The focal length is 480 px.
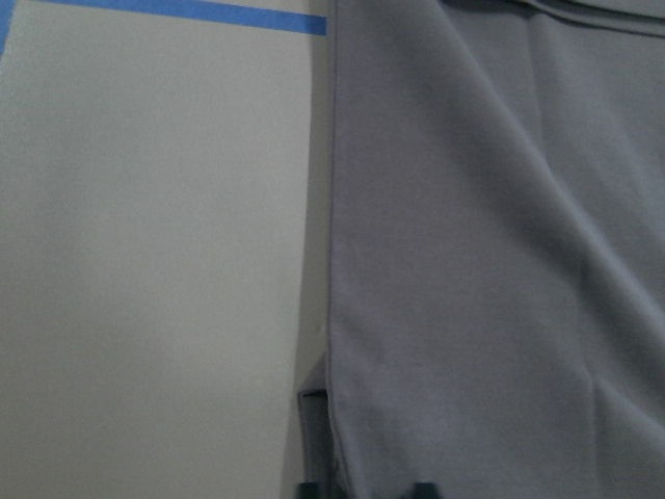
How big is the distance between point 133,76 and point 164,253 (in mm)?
79

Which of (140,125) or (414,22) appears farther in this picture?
(414,22)

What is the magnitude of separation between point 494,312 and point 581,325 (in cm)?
3.8

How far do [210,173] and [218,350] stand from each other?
71 mm

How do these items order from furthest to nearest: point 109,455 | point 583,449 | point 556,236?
point 556,236 → point 583,449 → point 109,455

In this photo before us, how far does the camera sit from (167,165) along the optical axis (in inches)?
7.67

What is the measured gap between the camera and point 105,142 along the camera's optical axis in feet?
0.637

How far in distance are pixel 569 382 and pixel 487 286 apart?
0.049 meters

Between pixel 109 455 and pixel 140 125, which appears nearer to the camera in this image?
pixel 109 455

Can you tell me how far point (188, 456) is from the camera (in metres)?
0.168

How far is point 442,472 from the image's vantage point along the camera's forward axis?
0.176 m

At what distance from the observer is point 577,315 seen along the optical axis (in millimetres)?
199

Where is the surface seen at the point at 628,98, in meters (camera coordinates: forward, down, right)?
(0.231, -0.074, 0.142)

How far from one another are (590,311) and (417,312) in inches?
2.94

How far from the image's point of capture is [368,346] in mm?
184

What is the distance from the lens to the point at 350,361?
0.182 metres

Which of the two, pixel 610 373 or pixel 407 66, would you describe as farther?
pixel 407 66

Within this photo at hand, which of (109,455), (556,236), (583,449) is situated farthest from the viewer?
(556,236)

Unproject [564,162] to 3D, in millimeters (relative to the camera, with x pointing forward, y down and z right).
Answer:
(217, -40, 104)

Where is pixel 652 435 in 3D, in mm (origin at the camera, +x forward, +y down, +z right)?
(190, 72, 126)

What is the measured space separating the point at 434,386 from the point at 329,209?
81mm

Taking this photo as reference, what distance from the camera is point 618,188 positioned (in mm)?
218

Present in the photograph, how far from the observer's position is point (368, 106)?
21.2cm
